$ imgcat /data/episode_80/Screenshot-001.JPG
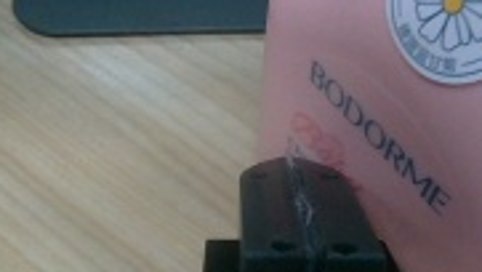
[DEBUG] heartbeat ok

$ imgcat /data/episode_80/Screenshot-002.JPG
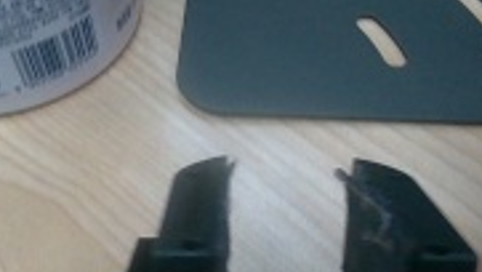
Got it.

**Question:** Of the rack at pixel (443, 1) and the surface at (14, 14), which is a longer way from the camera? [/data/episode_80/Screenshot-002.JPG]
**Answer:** The rack at pixel (443, 1) is deeper.

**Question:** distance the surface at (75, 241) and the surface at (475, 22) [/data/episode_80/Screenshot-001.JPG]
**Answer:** 4.0 inches

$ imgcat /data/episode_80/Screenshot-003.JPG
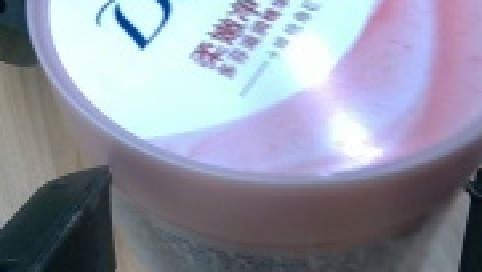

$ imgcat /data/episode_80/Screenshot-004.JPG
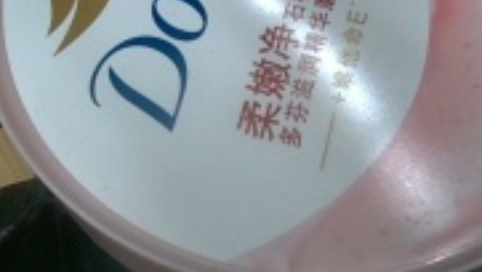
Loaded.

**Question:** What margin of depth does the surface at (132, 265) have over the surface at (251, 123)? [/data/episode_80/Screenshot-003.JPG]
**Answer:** 2.2 inches farther.

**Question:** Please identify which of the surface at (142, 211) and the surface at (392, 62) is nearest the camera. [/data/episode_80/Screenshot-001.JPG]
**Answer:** The surface at (392, 62), by the look of it.

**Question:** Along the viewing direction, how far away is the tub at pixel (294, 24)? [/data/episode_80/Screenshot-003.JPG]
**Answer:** The depth is 4.0 inches.

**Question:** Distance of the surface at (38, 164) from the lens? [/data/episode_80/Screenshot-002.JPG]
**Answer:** Depth: 6.5 inches.

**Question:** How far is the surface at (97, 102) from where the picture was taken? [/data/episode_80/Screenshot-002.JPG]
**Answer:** It's about 7.1 inches away.

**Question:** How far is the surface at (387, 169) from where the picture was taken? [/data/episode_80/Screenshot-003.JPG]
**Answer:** Maybe 3.5 inches.

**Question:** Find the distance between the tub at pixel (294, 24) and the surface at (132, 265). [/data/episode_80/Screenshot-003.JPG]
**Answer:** They're about 3.2 inches apart.

